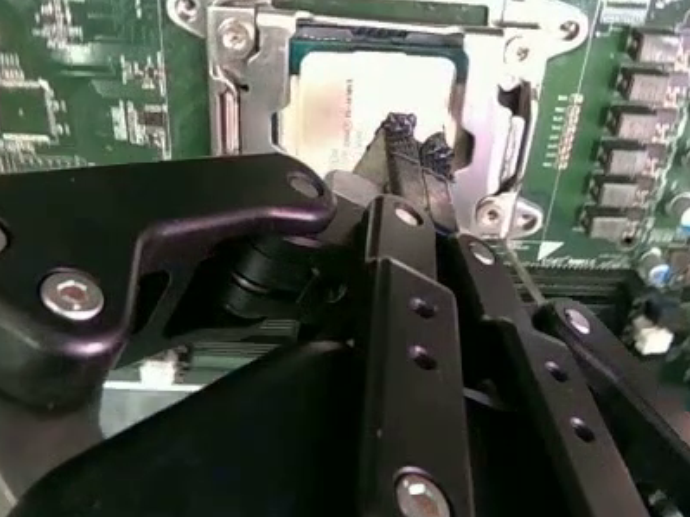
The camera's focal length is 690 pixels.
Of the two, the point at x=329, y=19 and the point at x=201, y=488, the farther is the point at x=329, y=19.
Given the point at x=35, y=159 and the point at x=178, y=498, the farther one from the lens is the point at x=35, y=159.
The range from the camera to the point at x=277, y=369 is 8.2 centimetres.
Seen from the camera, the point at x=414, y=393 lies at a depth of 7.6 centimetres.
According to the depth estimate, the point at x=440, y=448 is 7.1 centimetres from the camera.
